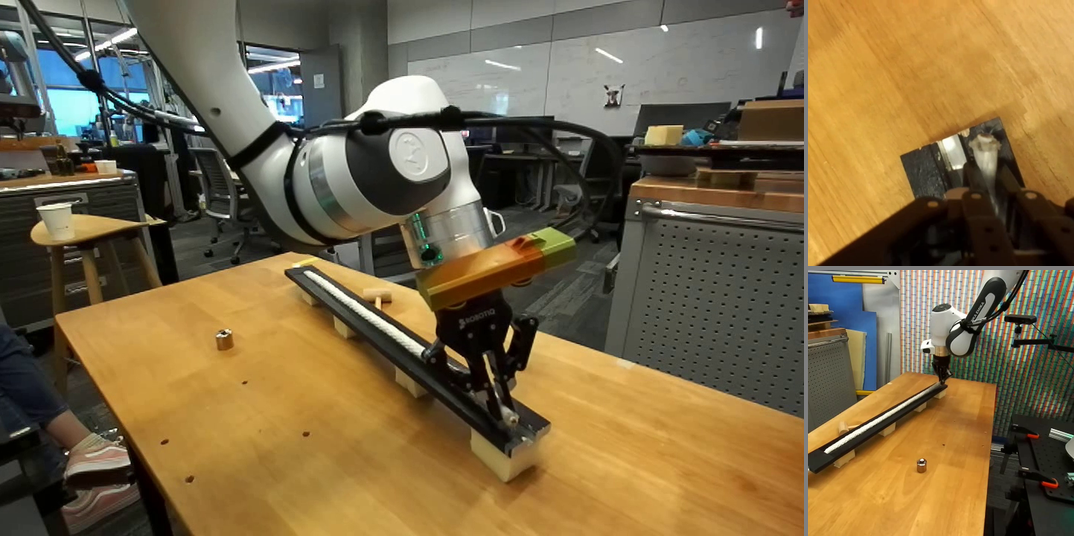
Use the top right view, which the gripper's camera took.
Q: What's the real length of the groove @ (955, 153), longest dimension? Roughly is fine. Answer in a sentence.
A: At full length, the groove @ (955, 153) measures close to 0.02 m.
